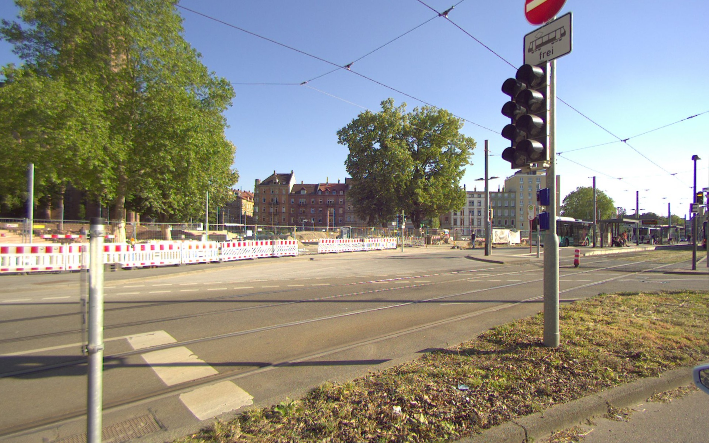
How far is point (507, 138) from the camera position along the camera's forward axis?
4.46 meters

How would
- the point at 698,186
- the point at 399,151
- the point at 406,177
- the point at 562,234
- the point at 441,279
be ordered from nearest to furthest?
1. the point at 441,279
2. the point at 698,186
3. the point at 562,234
4. the point at 399,151
5. the point at 406,177

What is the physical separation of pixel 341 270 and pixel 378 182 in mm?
38516

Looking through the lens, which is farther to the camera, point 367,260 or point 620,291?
point 367,260

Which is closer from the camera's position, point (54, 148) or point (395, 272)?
point (395, 272)

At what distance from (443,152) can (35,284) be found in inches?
2013

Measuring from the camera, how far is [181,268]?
1406 centimetres

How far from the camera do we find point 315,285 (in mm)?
9851

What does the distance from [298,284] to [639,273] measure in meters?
12.4

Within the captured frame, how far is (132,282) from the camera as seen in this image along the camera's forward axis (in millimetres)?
10383

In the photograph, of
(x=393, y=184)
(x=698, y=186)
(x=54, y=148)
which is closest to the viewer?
(x=698, y=186)

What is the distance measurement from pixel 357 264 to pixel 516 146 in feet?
40.6

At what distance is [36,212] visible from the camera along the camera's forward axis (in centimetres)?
7003

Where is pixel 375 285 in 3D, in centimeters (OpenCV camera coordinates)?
(49, 158, 979)

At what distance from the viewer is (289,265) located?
16.2 metres

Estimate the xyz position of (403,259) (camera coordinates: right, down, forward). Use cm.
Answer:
(243, 180, 1934)

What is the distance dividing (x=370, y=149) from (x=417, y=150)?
7.03 metres

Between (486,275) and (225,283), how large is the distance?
8.28 metres

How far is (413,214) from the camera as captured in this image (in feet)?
189

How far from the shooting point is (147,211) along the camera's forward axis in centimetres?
6313

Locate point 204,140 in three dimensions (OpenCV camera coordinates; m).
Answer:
(-13.48, -7.09, 32.11)

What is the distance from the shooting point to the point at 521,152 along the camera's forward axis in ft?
13.7

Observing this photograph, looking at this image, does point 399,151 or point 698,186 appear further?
point 399,151
